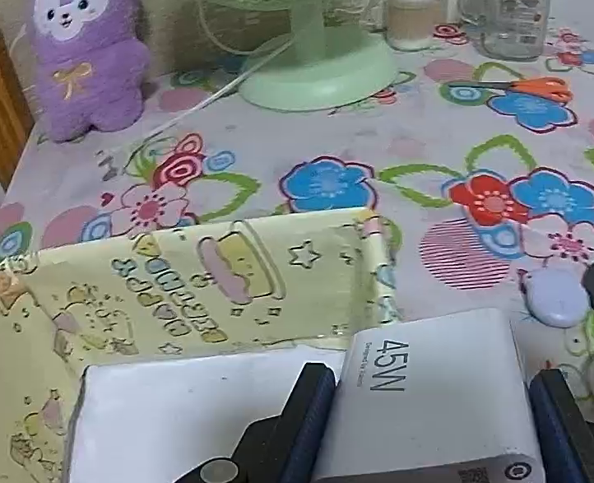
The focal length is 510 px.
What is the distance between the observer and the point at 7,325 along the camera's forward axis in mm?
221

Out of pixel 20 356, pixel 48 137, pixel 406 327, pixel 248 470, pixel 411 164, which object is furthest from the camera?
pixel 48 137

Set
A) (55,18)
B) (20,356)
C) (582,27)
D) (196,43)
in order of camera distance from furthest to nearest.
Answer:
(582,27), (196,43), (55,18), (20,356)

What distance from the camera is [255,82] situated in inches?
19.54

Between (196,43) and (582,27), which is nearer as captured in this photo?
(196,43)

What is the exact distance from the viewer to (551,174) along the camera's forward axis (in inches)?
14.14

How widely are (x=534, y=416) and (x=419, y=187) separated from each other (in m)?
0.288

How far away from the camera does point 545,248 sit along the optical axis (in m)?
0.306

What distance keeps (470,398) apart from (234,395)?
188 millimetres

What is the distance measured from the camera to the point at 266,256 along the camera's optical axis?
0.225m

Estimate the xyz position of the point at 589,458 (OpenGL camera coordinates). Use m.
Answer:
(0.048, -0.038, -0.070)

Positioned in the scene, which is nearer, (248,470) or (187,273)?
(248,470)

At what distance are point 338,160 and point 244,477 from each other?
34.7cm

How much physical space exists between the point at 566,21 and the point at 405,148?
1.495 ft

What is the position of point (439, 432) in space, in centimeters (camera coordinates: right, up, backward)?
(2.6, -3.7, -8.9)

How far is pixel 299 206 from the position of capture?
0.371m

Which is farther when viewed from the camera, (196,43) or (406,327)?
(196,43)

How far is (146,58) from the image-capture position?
493 millimetres

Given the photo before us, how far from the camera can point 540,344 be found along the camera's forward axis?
10.12 inches

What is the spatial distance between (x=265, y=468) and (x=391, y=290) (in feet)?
0.362

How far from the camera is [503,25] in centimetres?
48.1

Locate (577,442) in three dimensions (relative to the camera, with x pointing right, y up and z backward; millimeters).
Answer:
(48, -37, -75)

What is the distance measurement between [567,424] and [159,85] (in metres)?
0.578
